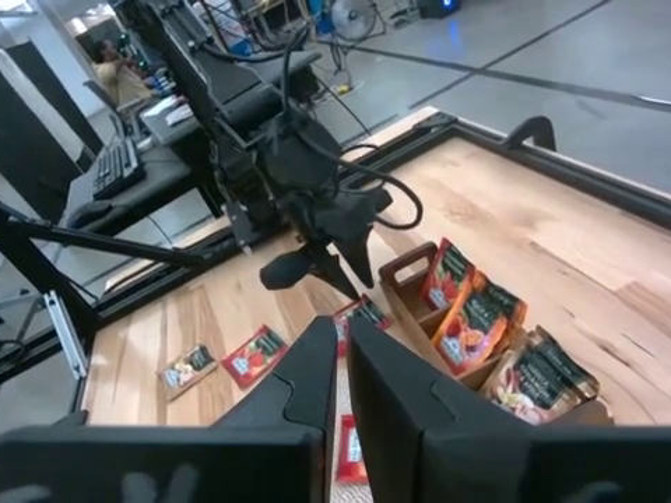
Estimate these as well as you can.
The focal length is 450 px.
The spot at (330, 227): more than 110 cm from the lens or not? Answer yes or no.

No

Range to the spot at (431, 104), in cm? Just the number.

313.5

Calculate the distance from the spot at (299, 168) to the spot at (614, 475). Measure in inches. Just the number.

16.0

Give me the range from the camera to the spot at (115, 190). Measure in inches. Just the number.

43.0

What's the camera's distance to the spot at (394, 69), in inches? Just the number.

156.8

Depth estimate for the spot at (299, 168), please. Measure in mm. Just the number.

429

